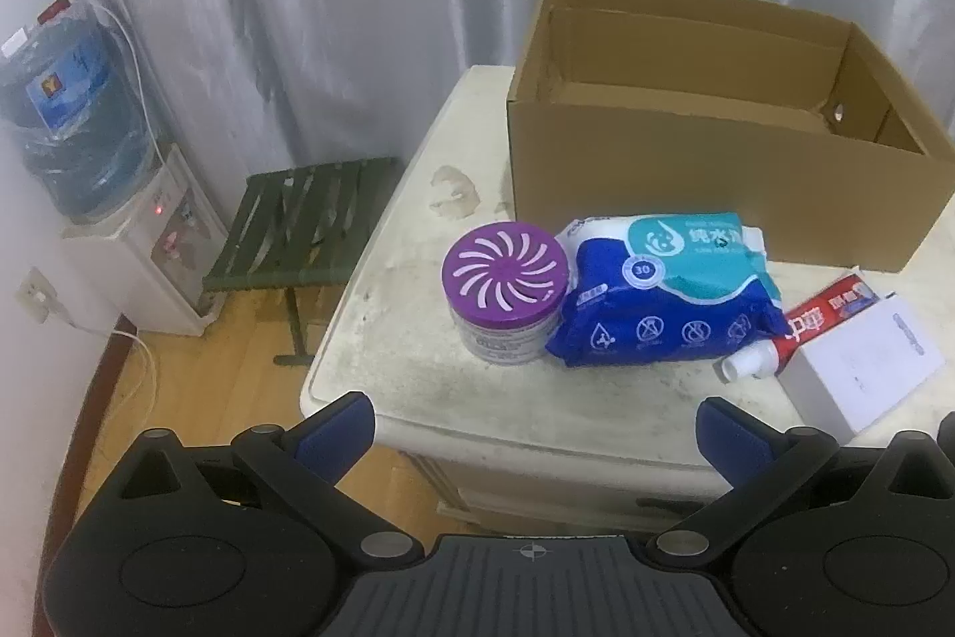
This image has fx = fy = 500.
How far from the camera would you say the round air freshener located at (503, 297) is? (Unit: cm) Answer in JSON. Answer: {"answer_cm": 23.6}
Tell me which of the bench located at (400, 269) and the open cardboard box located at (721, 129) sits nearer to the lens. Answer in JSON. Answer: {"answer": "open cardboard box"}
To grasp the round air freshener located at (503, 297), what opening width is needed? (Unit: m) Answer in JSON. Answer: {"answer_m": 0.059}
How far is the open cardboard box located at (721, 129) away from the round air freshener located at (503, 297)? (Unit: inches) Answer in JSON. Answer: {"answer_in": 5.7}
